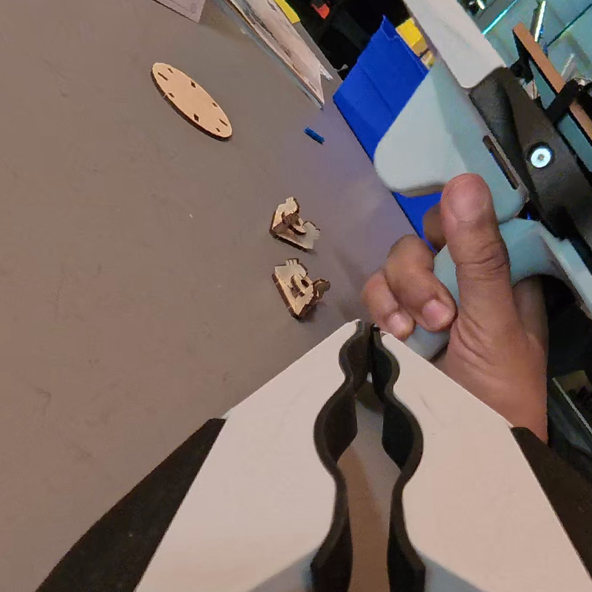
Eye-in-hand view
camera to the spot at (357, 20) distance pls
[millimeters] About 2439 mm.
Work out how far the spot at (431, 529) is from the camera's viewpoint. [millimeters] About 67 mm from the camera.
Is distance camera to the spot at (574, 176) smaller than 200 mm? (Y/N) Y
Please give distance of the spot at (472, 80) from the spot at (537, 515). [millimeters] I'd say 157 mm.
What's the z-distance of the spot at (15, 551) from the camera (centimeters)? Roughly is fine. About 11 cm from the camera.
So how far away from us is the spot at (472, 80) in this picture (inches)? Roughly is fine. 7 in from the camera.
